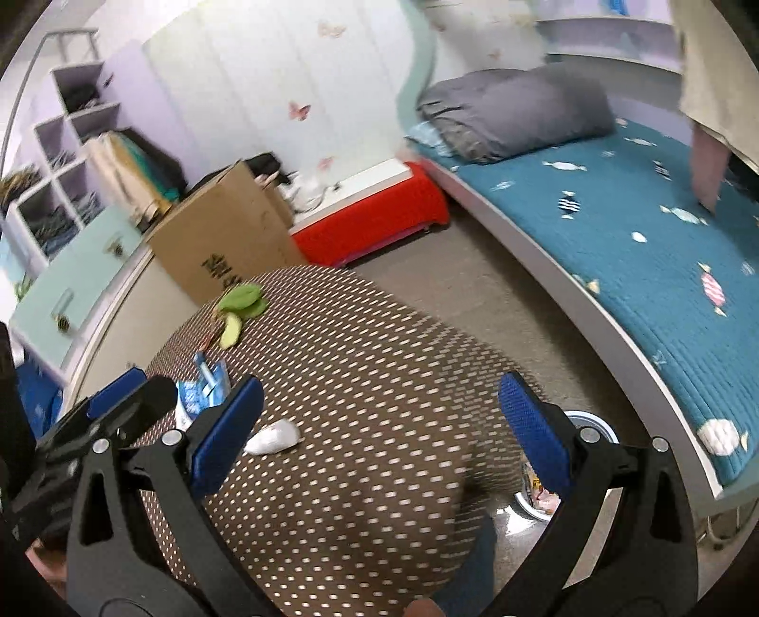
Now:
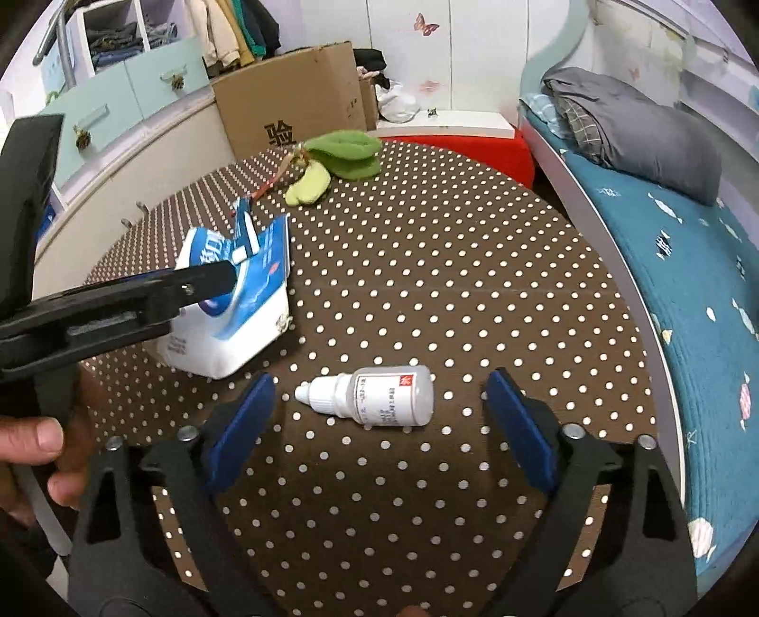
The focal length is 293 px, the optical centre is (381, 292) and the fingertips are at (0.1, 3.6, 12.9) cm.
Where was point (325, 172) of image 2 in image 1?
[236, 320]
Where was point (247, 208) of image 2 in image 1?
[202, 358]
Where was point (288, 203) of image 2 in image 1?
[224, 347]
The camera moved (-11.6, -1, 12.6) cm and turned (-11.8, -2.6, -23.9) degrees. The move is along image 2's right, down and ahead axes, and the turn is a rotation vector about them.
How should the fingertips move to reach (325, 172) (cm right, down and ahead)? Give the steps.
Same point in image 1: (236, 320)
Lens distortion: too large to triangulate
Depth ≈ 24.0 cm
Right of the camera ≈ -5.0 cm
Down from the camera ≈ -10.6 cm
Offset = (right, down, depth) - fingertips = (-5.0, -10.6, 24.0) - (0.1, 3.6, 12.9) = (-5.1, -14.2, 11.1) cm
Would the fingertips close on that exact spot? no
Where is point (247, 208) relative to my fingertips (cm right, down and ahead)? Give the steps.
Same point in image 1: (202, 358)
Lens distortion: too large to triangulate
Depth ≈ 22.8 cm
Right of the camera ≈ -11.6 cm
Down from the camera ≈ -7.3 cm
Offset = (right, down, depth) - fingertips = (-11.6, -7.3, 22.8) - (0.1, 3.6, 12.9) = (-11.7, -10.9, 9.9) cm
Would the fingertips close on that exact spot? no
